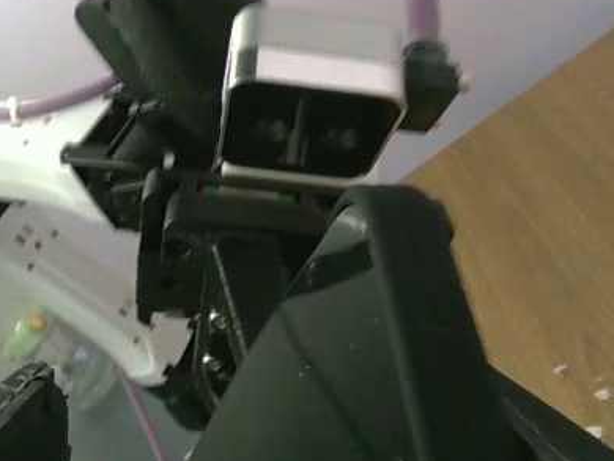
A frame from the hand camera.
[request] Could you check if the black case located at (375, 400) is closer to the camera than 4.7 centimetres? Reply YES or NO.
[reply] NO
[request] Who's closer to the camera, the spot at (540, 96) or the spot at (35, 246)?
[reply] the spot at (35, 246)
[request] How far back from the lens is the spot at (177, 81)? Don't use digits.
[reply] twenty-three centimetres
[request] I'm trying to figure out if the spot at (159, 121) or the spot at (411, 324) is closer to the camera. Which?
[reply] the spot at (411, 324)
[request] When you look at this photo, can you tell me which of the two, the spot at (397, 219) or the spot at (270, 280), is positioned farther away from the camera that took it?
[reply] the spot at (270, 280)
